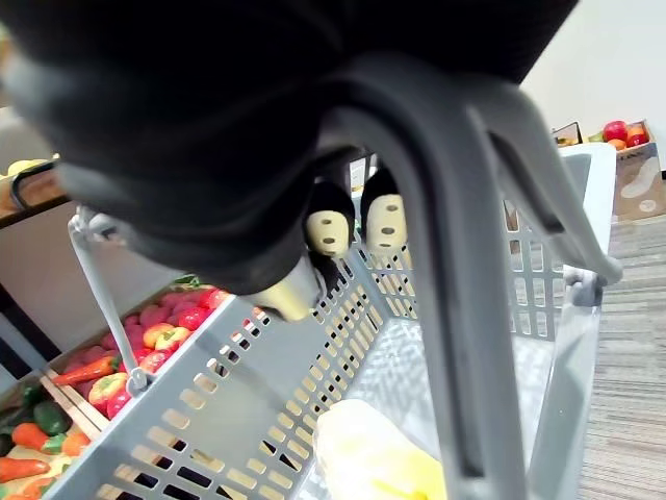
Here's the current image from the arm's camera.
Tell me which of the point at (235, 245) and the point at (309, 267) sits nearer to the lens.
The point at (235, 245)

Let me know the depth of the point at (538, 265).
26.4 cm

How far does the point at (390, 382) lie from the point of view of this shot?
35.3 cm

